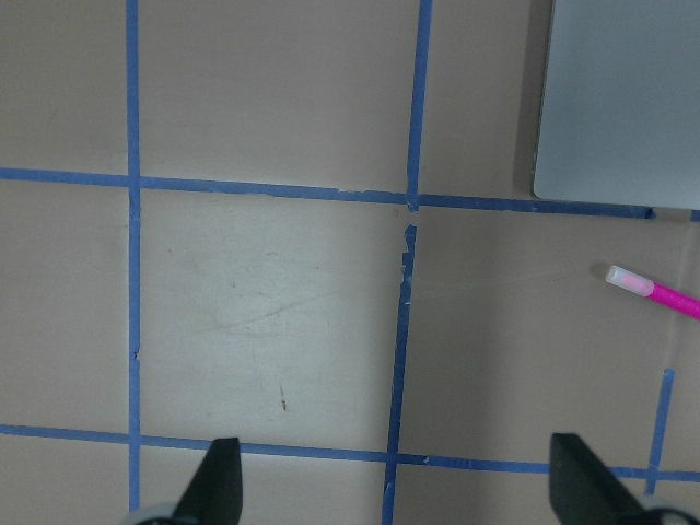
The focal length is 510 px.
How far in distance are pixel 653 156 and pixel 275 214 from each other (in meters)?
0.320

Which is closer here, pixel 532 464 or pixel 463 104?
pixel 463 104

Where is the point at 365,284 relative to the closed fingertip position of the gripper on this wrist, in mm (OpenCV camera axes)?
(-1, -39, 289)

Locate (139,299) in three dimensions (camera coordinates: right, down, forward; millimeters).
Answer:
(-192, 31, 456)

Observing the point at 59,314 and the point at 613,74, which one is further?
the point at 59,314

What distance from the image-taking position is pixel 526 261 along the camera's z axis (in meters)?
0.442

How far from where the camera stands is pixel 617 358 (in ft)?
1.487

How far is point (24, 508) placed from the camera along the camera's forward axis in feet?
1.616

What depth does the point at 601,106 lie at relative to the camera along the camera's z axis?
413 millimetres

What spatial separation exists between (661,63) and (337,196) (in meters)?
0.283

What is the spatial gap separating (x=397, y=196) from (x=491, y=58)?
0.135m

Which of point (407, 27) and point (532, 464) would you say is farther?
point (532, 464)

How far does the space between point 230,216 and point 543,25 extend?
30.4 centimetres

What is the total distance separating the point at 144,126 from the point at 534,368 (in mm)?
401

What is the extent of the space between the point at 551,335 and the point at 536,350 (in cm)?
1.9

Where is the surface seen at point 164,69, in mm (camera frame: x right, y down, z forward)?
(-158, -164, 425)

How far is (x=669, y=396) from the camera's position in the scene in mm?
457

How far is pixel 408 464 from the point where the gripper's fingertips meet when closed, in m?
0.342

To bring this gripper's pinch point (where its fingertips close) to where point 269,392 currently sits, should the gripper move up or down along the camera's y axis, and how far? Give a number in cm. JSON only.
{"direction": "down", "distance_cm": 6.0}

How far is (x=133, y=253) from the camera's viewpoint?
1.474 ft

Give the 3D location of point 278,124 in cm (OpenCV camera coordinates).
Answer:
(-6.3, -11.9, 42.9)

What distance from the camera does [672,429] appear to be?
0.462 m

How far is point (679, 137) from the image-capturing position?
41.5 cm

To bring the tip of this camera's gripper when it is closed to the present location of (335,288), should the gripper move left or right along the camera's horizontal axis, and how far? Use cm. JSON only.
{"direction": "left", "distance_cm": 2.8}

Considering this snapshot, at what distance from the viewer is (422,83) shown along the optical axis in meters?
0.421
